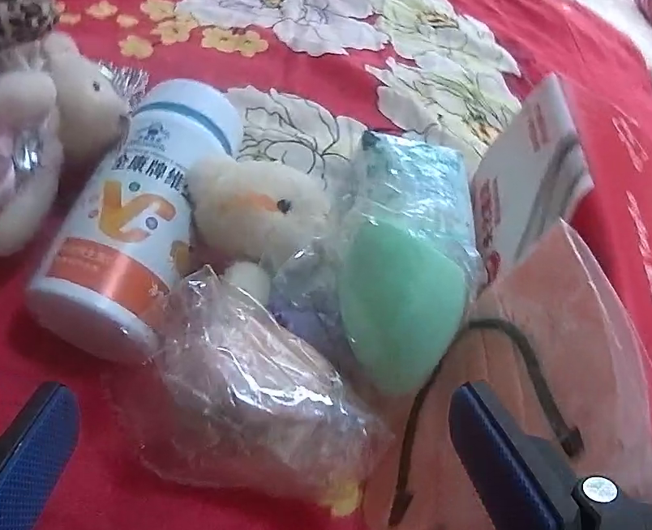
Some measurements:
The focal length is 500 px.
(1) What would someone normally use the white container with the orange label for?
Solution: Holding vitamin supplements
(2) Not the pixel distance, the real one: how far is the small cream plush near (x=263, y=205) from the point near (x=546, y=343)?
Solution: Between the small cream plush near (x=263, y=205) and the point near (x=546, y=343), the distance is 99 millimeters.
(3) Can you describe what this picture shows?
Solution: A gripper reaches toward a white bottle, cream plush toys, a green item in clear plastic and other packaged things on a red floral cloth.
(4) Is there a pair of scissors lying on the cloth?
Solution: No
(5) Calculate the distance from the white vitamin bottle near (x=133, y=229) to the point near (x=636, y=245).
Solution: The Euclidean distance from the white vitamin bottle near (x=133, y=229) to the point near (x=636, y=245) measures 168 millimeters.
